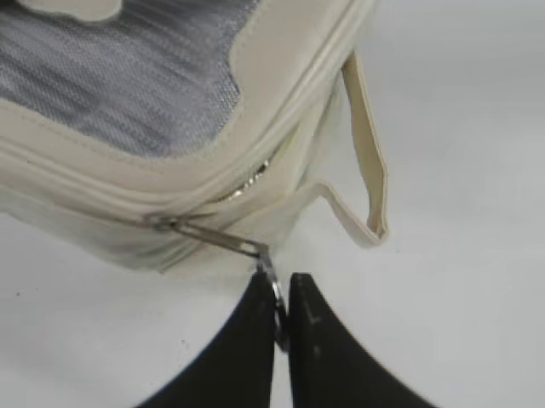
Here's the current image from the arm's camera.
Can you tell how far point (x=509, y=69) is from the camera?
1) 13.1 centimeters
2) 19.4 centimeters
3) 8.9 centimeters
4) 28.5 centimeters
4
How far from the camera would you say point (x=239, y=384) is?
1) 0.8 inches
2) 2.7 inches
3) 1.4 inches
2
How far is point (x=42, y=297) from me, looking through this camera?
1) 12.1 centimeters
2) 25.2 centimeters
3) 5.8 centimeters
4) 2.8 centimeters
2
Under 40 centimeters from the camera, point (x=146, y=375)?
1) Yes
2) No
1
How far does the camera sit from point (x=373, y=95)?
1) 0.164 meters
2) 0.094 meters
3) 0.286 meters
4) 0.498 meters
3
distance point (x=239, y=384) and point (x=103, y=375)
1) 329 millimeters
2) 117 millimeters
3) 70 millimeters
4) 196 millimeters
4
